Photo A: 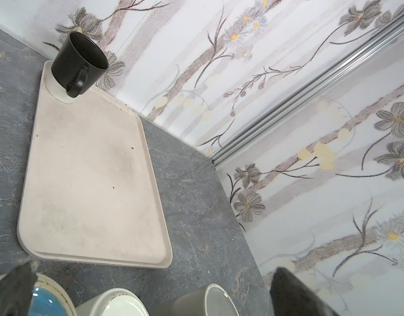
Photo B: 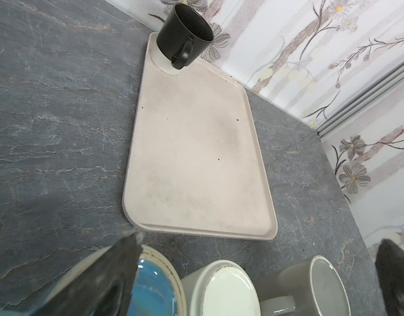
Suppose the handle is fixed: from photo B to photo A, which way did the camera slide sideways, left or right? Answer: right
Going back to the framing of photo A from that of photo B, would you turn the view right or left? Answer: right
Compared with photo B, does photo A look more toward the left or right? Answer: right
